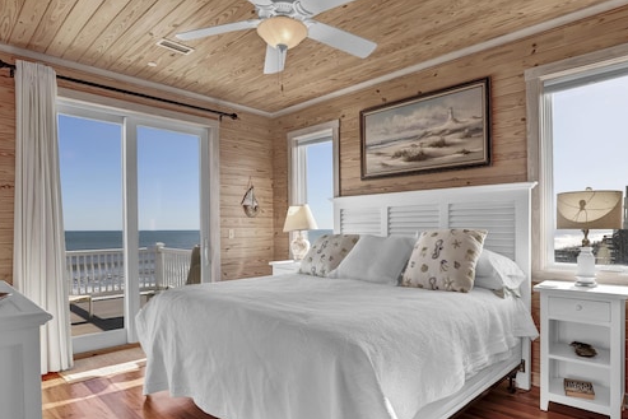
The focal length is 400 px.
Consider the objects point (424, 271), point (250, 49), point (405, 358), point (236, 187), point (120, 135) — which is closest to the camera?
point (405, 358)

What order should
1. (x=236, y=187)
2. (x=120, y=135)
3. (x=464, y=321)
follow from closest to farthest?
(x=464, y=321)
(x=120, y=135)
(x=236, y=187)

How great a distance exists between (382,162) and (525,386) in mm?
2252

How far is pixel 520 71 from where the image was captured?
318 centimetres

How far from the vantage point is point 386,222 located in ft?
12.7

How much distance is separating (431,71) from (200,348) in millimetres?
3028

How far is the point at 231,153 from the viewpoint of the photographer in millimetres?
4784

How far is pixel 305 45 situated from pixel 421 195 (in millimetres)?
1613

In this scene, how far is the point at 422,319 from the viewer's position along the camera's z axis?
1.98 m

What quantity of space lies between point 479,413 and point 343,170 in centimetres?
268

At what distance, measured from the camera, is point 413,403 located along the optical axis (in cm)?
172

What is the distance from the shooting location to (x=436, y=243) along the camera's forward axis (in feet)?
9.27

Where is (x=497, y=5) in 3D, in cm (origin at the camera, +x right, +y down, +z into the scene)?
(120, -134, 276)

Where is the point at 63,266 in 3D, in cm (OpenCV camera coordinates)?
(-212, 49, 330)

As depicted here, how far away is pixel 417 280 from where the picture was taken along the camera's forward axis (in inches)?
107

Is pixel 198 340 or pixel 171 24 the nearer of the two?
pixel 198 340

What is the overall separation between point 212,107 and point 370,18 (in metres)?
2.34

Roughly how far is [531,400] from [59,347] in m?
3.64

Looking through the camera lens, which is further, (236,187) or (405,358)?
(236,187)

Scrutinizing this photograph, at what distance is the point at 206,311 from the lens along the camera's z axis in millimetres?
2216

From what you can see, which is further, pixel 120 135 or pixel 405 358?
pixel 120 135

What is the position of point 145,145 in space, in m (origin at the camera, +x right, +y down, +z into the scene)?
(-1.74, -0.65, 4.13)

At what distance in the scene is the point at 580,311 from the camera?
2.51 m
